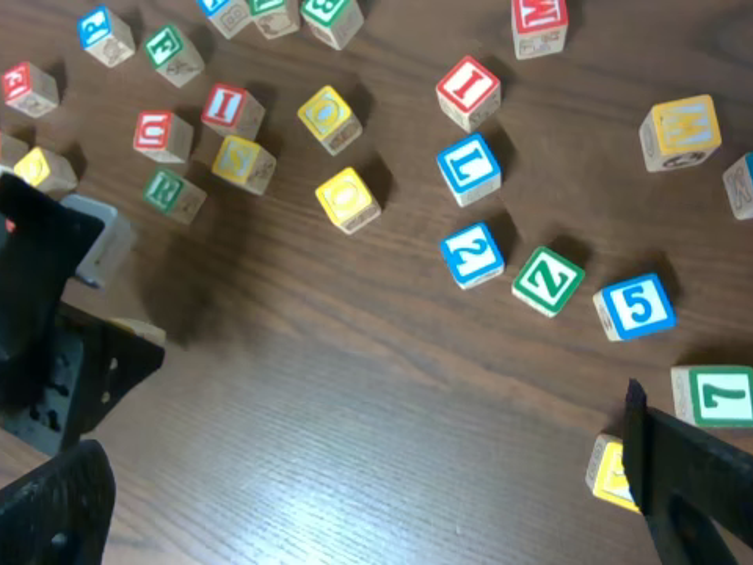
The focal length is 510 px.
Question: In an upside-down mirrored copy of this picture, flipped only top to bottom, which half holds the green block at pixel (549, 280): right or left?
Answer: right

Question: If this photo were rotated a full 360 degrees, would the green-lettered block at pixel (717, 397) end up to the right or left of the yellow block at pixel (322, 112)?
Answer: right

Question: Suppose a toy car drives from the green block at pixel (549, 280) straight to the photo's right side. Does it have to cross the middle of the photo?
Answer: no

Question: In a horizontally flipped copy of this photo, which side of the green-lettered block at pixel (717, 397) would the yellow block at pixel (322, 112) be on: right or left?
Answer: right

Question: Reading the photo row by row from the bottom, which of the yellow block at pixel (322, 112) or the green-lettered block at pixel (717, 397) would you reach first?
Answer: the green-lettered block

